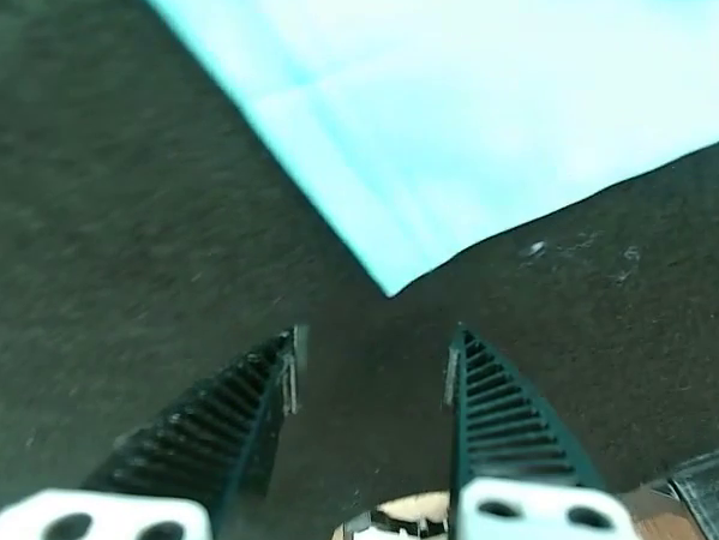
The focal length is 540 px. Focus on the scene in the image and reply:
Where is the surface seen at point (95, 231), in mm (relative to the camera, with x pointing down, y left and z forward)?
(-10, 70, 144)

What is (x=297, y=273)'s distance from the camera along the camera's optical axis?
152mm

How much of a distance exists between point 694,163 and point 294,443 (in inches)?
5.65

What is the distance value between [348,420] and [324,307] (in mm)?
45

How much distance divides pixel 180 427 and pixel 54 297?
0.085 meters

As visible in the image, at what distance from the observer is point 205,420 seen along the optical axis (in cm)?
9.6

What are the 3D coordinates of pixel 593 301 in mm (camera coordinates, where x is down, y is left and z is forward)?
(9, -65, 155)

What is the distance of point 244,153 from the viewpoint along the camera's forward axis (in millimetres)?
133

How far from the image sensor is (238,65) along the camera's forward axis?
0.119 m

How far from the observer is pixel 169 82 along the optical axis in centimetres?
12.3

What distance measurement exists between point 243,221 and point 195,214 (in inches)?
0.49

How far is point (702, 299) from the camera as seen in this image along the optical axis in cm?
15.6

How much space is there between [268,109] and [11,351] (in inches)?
4.43

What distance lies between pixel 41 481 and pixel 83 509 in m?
0.157

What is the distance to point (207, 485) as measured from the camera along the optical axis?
0.084 meters

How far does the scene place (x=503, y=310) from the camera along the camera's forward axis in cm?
15.6

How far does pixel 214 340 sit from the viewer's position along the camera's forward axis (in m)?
0.165

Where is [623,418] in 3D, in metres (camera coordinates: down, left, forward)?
(0.049, -0.087, 0.183)

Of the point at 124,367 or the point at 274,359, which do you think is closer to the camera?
the point at 274,359

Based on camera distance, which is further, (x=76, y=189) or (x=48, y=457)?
(x=48, y=457)

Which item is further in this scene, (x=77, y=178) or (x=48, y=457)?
(x=48, y=457)
